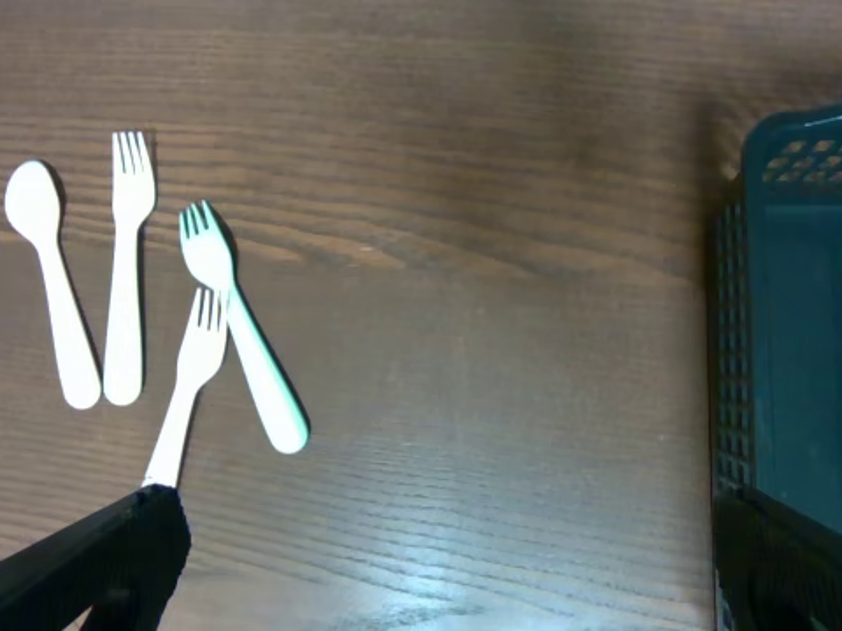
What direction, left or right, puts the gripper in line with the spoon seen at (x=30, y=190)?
left
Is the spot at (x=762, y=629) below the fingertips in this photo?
yes
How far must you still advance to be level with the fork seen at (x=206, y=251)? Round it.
25 cm
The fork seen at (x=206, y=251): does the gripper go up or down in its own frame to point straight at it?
down
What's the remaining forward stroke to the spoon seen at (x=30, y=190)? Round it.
28 cm
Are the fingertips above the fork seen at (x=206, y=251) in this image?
no
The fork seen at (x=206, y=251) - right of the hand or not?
no
